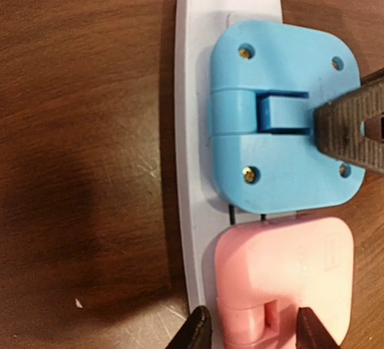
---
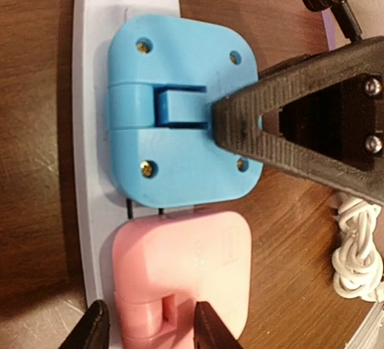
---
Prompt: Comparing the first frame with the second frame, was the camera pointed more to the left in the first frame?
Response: yes

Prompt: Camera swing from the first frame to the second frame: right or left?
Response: right

